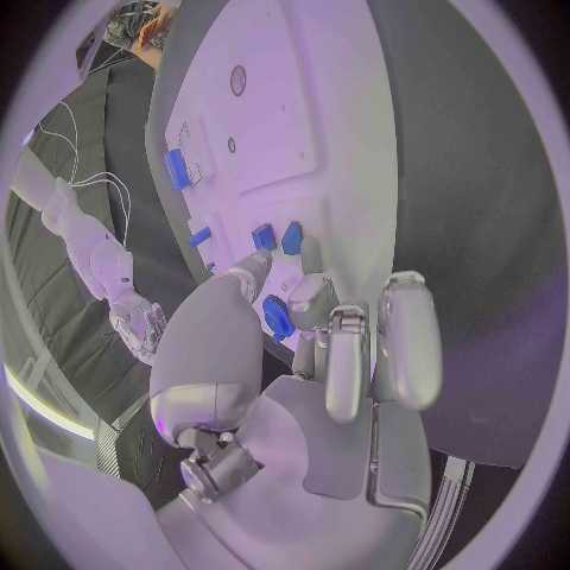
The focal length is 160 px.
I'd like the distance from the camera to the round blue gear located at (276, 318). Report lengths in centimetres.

21.5 cm

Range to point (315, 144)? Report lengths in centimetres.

9.2 cm

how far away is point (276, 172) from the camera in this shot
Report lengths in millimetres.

122 mm

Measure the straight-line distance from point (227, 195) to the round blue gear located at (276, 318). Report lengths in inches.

5.8 in

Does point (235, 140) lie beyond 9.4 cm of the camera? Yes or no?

Yes

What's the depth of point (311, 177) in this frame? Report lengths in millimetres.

108 mm

